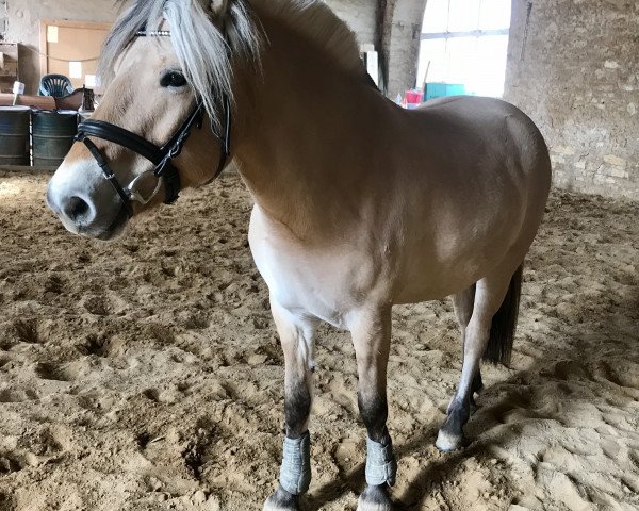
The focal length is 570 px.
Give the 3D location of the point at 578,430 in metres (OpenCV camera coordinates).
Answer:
(1.05, 0.71, 2.31)

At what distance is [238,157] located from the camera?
1.46 metres

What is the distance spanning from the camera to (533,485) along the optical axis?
1.98m

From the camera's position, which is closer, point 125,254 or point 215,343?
point 215,343

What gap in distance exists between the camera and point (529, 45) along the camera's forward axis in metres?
8.55

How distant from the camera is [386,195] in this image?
163cm

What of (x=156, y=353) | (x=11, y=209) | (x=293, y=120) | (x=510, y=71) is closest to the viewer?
(x=293, y=120)

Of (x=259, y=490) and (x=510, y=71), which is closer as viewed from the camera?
(x=259, y=490)

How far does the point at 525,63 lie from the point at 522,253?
7.24 meters

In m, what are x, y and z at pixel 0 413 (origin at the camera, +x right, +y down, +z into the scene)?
(-1.26, 0.63, 2.25)

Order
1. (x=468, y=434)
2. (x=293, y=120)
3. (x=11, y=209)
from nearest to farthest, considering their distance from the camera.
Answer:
(x=293, y=120)
(x=468, y=434)
(x=11, y=209)

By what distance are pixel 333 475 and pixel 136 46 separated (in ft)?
5.06

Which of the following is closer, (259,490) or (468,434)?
(259,490)

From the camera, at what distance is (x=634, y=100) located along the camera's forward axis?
720 centimetres

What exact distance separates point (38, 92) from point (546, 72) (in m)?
9.24

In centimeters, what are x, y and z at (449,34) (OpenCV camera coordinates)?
(284, -482, 1238)

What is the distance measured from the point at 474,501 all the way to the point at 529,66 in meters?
8.05

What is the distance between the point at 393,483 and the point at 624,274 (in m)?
3.24

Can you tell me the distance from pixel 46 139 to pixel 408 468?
6.96 meters

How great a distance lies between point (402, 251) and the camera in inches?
65.6

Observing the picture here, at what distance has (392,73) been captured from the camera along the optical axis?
43.5ft

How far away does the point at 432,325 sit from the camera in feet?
11.1

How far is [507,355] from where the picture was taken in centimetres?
270
